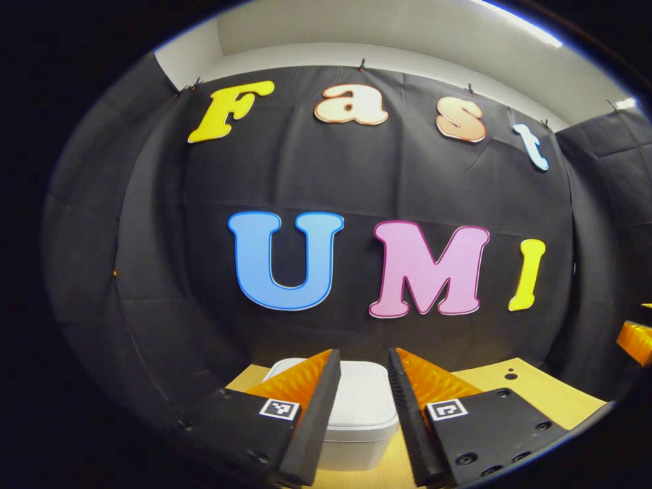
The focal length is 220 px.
Q: What's the depth of point (316,165) in this frame, in centimetres?
A: approximately 58.1 centimeters
Q: Is it more than 100 centimeters from the camera to point (375,201)? True or false?
A: false
Q: depth of point (280,142)
I need it in centimetres.
A: approximately 57.8 centimeters
Q: Guess how far point (250,112) is from the lens. I need it in centimetres.
A: approximately 57.7 centimeters
Q: How much distance separates the camera from point (471,130), in centimetres?
A: approximately 52.3 centimeters
Q: Let me know the depth of point (443,157). I need it in centimetres.
A: approximately 54.2 centimeters
Q: Camera-to-point (443,281) range, in centimetres?
A: approximately 55.0 centimeters
Q: how far point (250,112) from point (443,157)
I need it in centimetres.
A: approximately 65.5 centimeters
